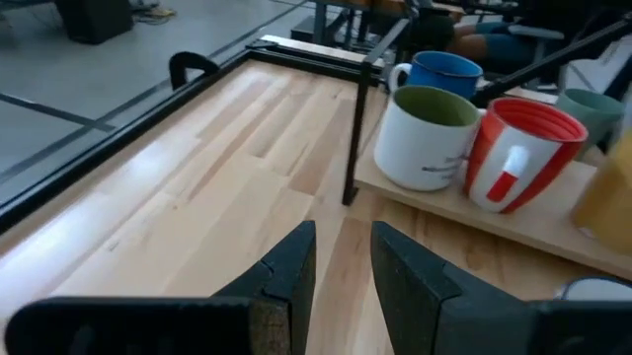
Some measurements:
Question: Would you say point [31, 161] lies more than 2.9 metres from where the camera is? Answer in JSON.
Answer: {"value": false}

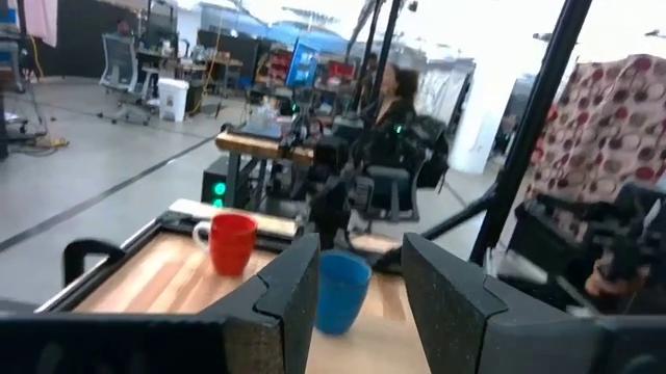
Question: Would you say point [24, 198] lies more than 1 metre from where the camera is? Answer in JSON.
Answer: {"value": true}

